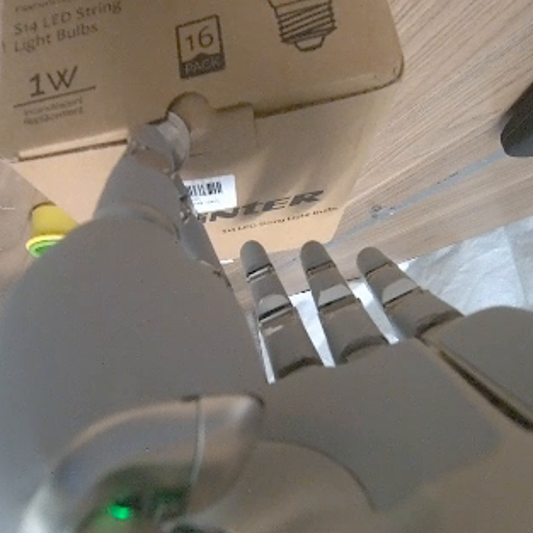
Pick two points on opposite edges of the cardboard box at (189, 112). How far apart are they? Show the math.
True size: about 13.7 cm
Edges: (0, 112), (385, 112)
Size in the image = 385 - 0 = 385 px
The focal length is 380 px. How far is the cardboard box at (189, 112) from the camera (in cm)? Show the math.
Distance from the camera = focal length * true size / size in the image = 380 * 13.7 / 385 = 13.5 cm
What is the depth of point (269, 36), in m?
0.13
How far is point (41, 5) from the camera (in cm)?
13.9
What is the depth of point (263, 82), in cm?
12.6
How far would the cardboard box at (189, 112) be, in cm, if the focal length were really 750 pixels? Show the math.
Distance from the camera = focal length * true size / size in the image = 750 * 13.7 / 385 = 26.7 cm
